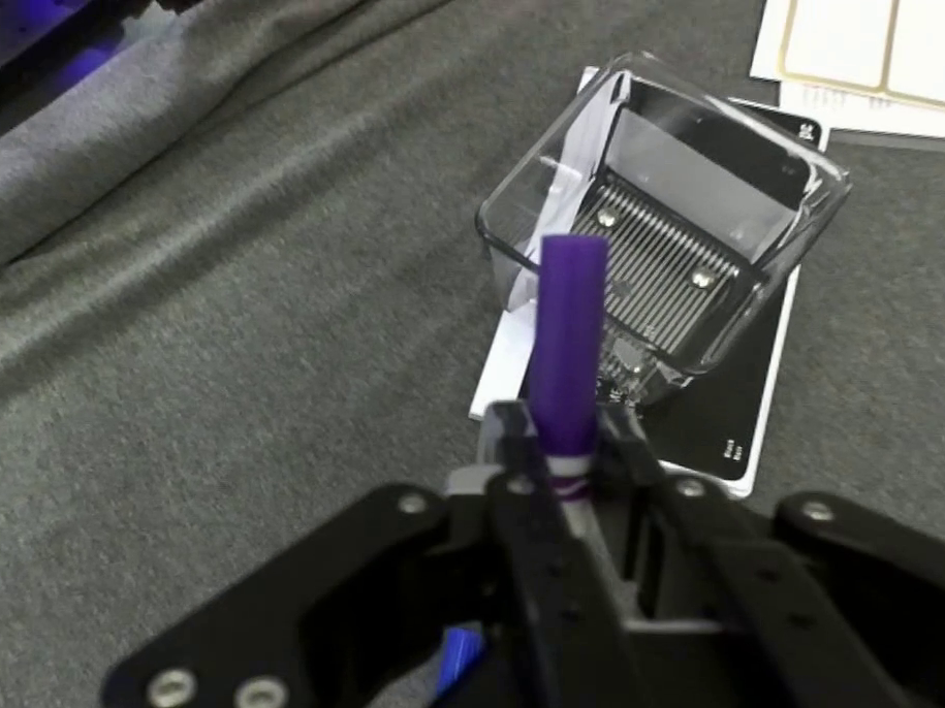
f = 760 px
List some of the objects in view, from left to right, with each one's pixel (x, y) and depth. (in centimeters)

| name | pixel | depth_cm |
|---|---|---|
| clear plastic container | [705, 208] | 33.3 |
| black and white card | [714, 427] | 32.6 |

